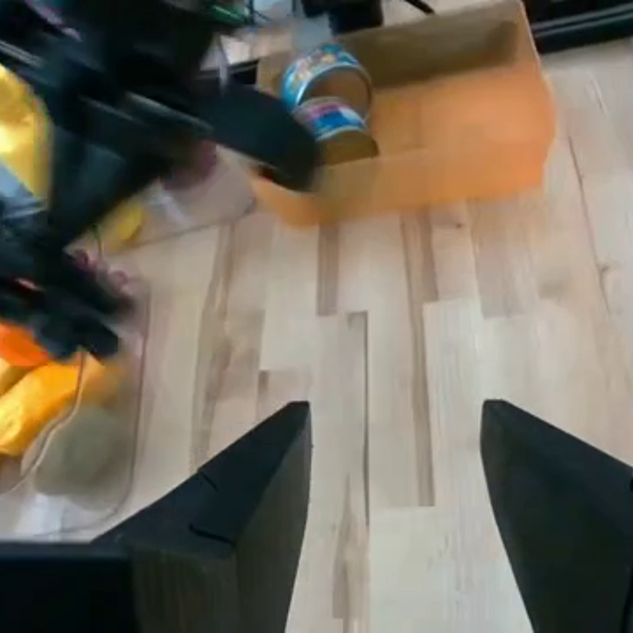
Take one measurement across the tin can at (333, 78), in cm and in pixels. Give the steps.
Physical span: about 7.8 cm
Opposite edges: (286, 72), (370, 84)
Span in pixels = sqrt((370 - 286)^2 + (84 - 72)^2) = 85 px
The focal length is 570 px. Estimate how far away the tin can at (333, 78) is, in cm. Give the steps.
Distance from the camera = focal length * physical span / span in pixels = 570 * 7.8 / 85 = 52.3 cm
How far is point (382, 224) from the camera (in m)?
0.50
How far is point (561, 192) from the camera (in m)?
0.47
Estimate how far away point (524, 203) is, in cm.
47.3
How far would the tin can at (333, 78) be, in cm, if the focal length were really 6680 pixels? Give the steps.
Distance from the camera = focal length * physical span / span in pixels = 6680 * 7.8 / 85 = 613.0 cm
